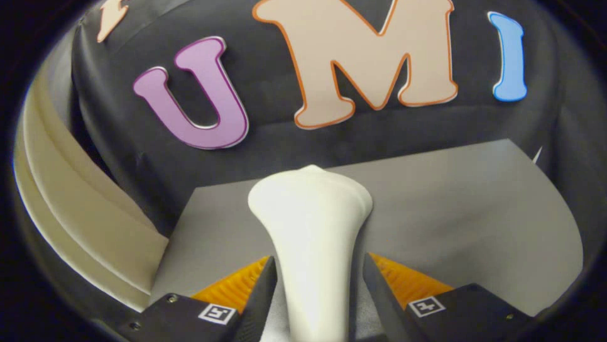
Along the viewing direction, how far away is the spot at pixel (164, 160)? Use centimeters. Roughly 48.6 cm.
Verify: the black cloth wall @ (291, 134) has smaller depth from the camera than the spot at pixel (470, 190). No
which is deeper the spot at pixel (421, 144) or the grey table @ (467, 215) Probably the spot at pixel (421, 144).
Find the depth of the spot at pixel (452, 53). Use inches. 8.9 in or so.
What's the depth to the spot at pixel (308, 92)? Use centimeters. 32.8 cm or so.
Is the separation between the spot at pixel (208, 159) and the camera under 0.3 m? No
